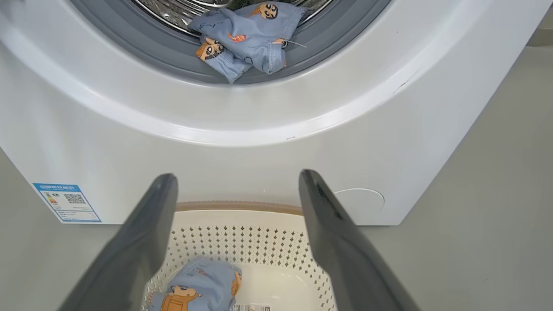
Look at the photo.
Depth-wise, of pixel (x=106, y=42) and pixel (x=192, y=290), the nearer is pixel (x=106, y=42).
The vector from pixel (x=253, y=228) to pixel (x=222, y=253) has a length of 73 mm.
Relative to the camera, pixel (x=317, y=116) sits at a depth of 357 mm.
